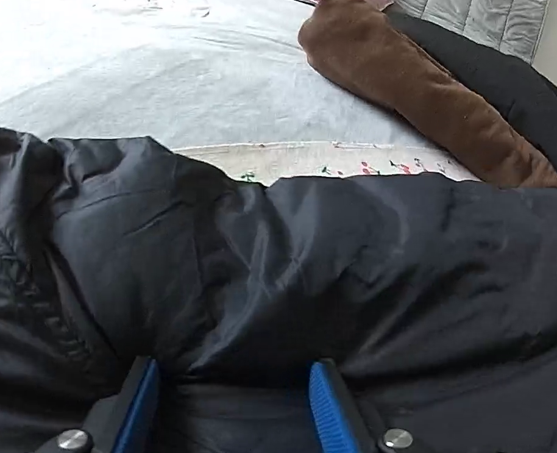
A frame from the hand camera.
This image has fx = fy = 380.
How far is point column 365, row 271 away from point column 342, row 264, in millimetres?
8 mm

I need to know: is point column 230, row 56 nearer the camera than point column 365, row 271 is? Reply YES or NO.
NO

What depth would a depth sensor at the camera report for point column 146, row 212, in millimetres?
112 mm

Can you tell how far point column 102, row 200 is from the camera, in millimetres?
112 mm

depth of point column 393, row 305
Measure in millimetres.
112 mm

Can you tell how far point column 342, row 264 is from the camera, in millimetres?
110 mm

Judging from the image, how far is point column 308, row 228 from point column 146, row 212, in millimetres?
51 mm

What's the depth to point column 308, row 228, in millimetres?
117 mm

